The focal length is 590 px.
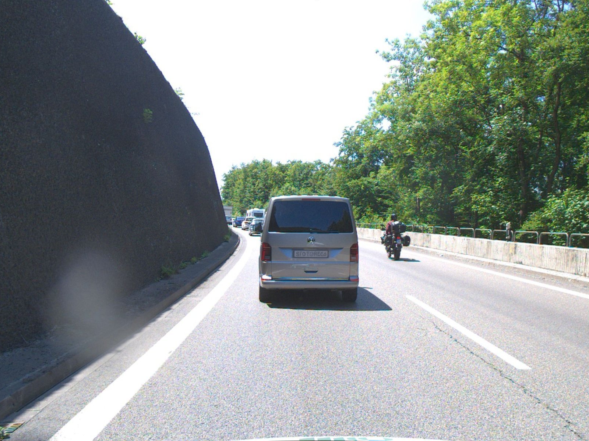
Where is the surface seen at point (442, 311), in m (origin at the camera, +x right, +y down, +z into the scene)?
(2.57, 1.52, 10.29)

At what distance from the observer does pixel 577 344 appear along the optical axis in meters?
7.65

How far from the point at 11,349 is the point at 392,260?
18208mm

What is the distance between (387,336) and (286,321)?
185 centimetres

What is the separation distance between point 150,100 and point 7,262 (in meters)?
12.1

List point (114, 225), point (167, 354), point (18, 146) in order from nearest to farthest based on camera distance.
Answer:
point (167, 354), point (18, 146), point (114, 225)

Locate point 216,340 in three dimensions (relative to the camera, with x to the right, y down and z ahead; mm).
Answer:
(-985, 1450, 7565)

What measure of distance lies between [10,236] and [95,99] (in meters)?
5.52

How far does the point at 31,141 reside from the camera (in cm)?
818

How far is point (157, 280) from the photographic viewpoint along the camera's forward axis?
512 inches

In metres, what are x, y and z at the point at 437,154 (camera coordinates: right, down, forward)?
(11.63, -5.14, 47.85)

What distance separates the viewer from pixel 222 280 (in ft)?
49.4

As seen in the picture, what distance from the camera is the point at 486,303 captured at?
37.5 feet

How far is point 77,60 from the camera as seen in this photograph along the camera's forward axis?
1123 cm

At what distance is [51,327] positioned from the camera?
7.24 m

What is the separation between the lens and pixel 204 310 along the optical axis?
33.1 feet

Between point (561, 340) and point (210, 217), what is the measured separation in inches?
837

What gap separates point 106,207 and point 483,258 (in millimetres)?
16200

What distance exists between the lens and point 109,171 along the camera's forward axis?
38.0ft

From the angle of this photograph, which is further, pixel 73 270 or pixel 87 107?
pixel 87 107

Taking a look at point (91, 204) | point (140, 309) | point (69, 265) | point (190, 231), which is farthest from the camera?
point (190, 231)

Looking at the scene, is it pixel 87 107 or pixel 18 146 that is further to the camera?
pixel 87 107

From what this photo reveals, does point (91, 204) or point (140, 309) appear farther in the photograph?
point (91, 204)
